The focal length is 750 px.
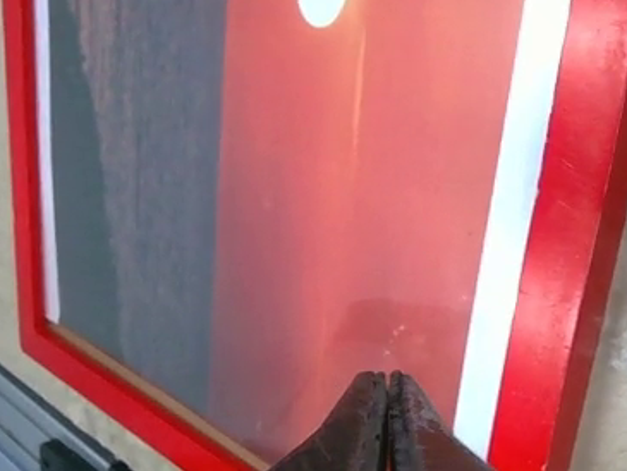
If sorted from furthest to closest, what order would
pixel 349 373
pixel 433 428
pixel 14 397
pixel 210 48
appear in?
1. pixel 14 397
2. pixel 210 48
3. pixel 349 373
4. pixel 433 428

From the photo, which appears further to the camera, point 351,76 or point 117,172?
point 117,172

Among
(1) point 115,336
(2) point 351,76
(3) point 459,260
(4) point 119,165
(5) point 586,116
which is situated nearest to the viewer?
(5) point 586,116

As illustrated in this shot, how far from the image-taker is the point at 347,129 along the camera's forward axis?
26.7cm

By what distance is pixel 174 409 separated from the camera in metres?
0.377

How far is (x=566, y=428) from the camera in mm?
222

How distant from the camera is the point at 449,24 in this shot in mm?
231

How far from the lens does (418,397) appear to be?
0.123 meters

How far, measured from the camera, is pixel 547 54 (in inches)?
8.02

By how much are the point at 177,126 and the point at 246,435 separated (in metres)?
0.141

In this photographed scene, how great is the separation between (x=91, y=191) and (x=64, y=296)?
7.3 centimetres

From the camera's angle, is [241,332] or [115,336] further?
[115,336]

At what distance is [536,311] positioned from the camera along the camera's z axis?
0.693ft

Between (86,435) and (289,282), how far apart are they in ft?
0.770

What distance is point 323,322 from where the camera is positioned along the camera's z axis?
0.292 m

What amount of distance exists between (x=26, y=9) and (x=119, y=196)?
11.4 centimetres

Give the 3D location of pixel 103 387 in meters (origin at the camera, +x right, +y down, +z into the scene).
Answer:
(-0.111, 0.082, 0.410)

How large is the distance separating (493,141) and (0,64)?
1.122ft

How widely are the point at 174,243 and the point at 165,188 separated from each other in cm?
2.5

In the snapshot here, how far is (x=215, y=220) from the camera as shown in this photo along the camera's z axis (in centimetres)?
32.8

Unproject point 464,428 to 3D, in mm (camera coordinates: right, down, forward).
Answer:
(51, 66, 247)

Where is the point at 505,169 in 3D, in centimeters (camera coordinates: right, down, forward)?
(5.8, -2.0, 21.8)
